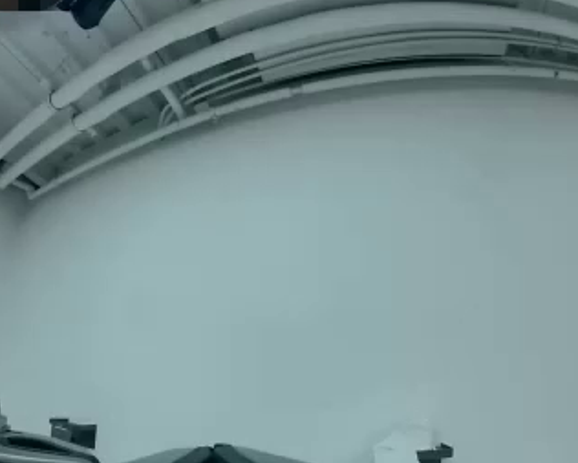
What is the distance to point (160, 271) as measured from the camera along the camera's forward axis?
1.04 meters

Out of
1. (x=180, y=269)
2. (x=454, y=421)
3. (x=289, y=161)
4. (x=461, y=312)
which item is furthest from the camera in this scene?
(x=289, y=161)

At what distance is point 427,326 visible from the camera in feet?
2.56

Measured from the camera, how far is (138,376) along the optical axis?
0.80 metres

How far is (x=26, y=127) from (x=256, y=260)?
5.169 ft

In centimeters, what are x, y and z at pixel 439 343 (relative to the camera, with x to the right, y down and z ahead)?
(45.4, 29.3, 74.9)

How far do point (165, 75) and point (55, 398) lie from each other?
5.278 ft

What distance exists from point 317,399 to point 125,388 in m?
0.71

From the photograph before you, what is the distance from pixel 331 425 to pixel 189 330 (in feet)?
1.86

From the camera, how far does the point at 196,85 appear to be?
4.960 ft

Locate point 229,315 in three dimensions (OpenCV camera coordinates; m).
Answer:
(-0.194, 0.277, 0.881)

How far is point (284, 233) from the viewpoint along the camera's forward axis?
1.03 meters

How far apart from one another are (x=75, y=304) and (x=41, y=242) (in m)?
0.74

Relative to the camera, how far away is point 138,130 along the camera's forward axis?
1.75 metres

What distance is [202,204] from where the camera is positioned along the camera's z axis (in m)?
1.20

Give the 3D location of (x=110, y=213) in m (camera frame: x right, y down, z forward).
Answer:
(-0.938, -0.148, 1.323)

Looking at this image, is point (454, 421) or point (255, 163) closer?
point (454, 421)

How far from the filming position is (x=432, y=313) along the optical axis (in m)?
0.80

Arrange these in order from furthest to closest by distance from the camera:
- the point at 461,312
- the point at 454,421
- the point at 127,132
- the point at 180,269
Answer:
the point at 127,132, the point at 180,269, the point at 461,312, the point at 454,421

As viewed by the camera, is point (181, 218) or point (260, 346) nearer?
point (260, 346)

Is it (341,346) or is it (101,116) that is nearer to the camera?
(341,346)

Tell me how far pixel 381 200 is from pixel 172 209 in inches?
34.16

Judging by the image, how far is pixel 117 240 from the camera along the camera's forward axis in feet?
3.92
